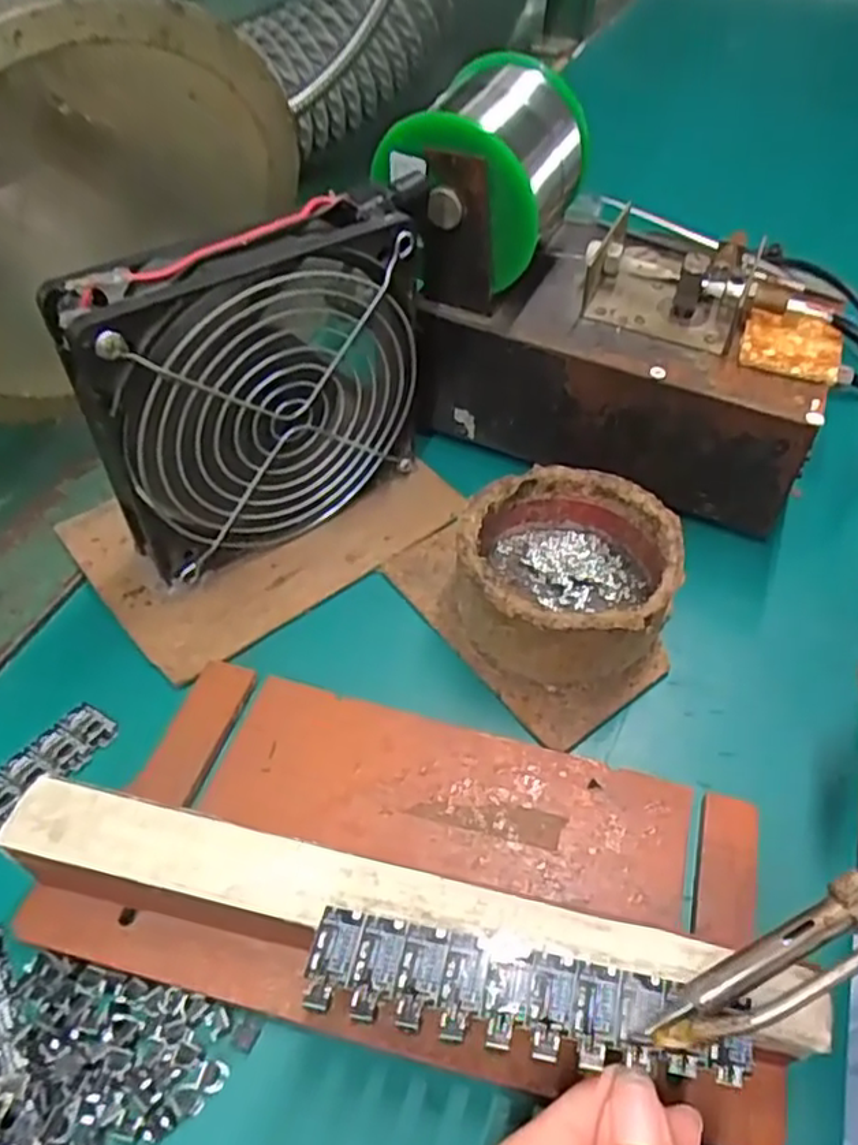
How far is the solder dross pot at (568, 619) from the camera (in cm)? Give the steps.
Endpoints: (453, 577), (684, 577)
True size ~ 9.0 cm
Size in pixels = 684 - 453 = 231 px
Focal length ~ 780 px
Distance = focal length * true size / size in pixels = 780 * 9.0 / 231 = 30.4 cm
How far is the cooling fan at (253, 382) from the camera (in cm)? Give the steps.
Endpoints: (37, 305), (425, 183)
True size ~ 15.1 cm
Size in pixels = sqrt((425 - 37)**2 + (305 - 183)**2) = 407 px
Distance = focal length * true size / size in pixels = 780 * 15.1 / 407 = 28.9 cm
